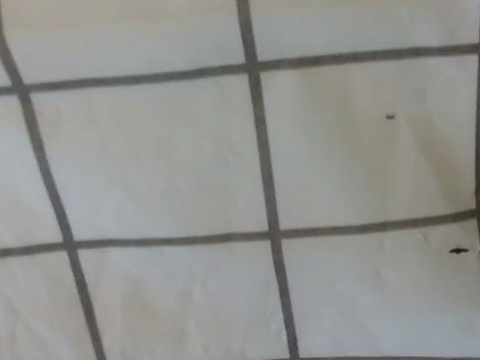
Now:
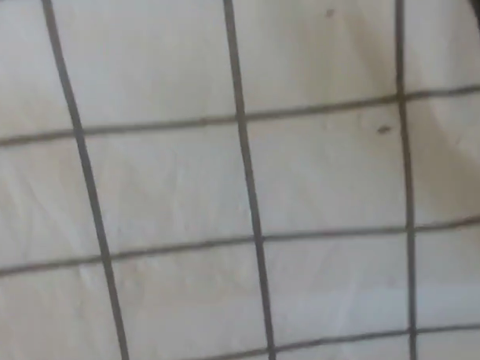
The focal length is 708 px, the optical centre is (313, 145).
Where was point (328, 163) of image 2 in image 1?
[380, 285]
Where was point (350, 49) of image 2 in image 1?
[416, 157]
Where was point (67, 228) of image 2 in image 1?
[59, 347]
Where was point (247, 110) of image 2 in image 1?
[283, 225]
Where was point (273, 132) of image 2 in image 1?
[316, 250]
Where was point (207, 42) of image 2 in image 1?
[232, 148]
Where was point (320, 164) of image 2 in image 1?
[369, 285]
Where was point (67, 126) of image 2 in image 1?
[55, 238]
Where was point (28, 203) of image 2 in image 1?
[12, 322]
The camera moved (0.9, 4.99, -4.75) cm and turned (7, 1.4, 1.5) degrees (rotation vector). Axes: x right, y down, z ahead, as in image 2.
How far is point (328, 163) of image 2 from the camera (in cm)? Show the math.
In image 1: (380, 285)
Lens distortion: small
Without the rotation = (380, 285) rotated by (-7, -1.4, -1.5) degrees = (369, 376)
Parallax in y = 376 - 163 = 213 px
Pixels from centre = 376 - 145 = 231 px
Depth = (focal length × move down - pixels from centre × move ahead) / parallax = (708 × 4.99 - 231 × (-4.75)) / 213 = (3532.92 - (-1097.25)) / 213 = 4630.17 / 213 = 21.7 cm
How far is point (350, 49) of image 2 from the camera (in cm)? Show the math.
In image 1: (416, 157)
Lens distortion: small
Without the rotation = (416, 157) rotated by (-7, -1.4, -1.5) degrees = (401, 241)
Parallax in y = 241 - 49 = 192 px
Pixels from centre = 241 - 145 = 96 px
Depth = (focal length × move down - pixels from centre × move ahead) / parallax = (708 × 4.99 - 96 × (-4.75)) / 192 = (3532.92 - (-456)) / 192 = 3988.92 / 192 = 20.8 cm
